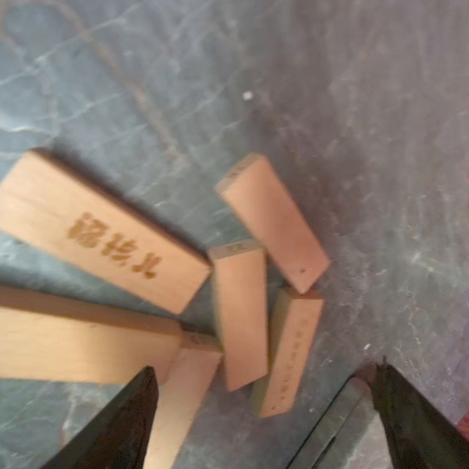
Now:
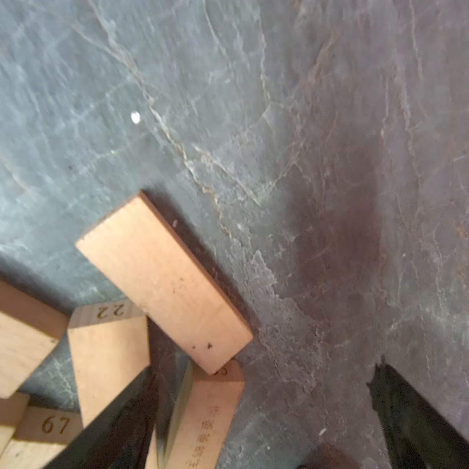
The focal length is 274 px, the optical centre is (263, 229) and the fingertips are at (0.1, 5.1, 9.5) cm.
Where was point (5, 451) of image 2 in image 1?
[177, 355]
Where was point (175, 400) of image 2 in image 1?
[269, 322]
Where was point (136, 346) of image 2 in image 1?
[258, 271]
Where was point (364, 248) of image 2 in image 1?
[396, 191]
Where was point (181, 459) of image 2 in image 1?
[282, 363]
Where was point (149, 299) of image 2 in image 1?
[266, 234]
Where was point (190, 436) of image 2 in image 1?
[288, 343]
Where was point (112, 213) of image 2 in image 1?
[242, 168]
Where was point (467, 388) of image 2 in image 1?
[468, 307]
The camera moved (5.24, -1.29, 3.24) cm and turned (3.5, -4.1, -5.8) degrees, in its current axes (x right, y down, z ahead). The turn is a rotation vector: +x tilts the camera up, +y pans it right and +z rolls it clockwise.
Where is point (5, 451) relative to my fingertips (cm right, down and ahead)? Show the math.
Match in image 1: (177, 355)
Lens distortion: small
Corrected for the turn = (177, 355) rotated by (-3.5, 4.1, 5.8) degrees = (183, 364)
Disparity in x = 183 - 5 = 178 px
Pixels from centre = 183 - 263 = -80 px
Depth = (focal length × move right - pixels from centre × move ahead) / disparity = (274 × 5.24 - (-80) × 3.24) / 178 = (1435.76 - (-259.2)) / 178 = 1694.96 / 178 = 9.5 cm
Right of the camera ≈ -9.0 cm
Down from the camera ≈ 7.3 cm
From the fingertips = (right, down, depth) - fingertips = (-9.0, 7.3, 9.5) - (0.1, 5.1, 9.5) = (-9.1, 2.2, 0.0) cm
Between the fingers? no
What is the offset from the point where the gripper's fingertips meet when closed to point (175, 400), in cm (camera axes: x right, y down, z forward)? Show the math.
Match in image 1: (269, 322)
Lens distortion: small
Corrected for the turn = (269, 322) rotated by (-3.5, 4.1, 5.8) degrees = (278, 343)
Disparity in x = 278 - 175 = 103 px
Pixels from centre = 278 - 263 = 15 px
Depth = (focal length × move right - pixels from centre × move ahead) / disparity = (274 × 5.24 - 15 × 3.24) / 103 = (1435.76 - 48.6) / 103 = 1387.16 / 103 = 13.5 cm
Right of the camera ≈ -4.4 cm
Down from the camera ≈ 7.9 cm
From the fingertips = (right, down, depth) - fingertips = (-4.4, 7.9, 13.5) - (0.1, 5.1, 9.5) = (-4.5, 2.8, 4.0) cm
Between the fingers? no
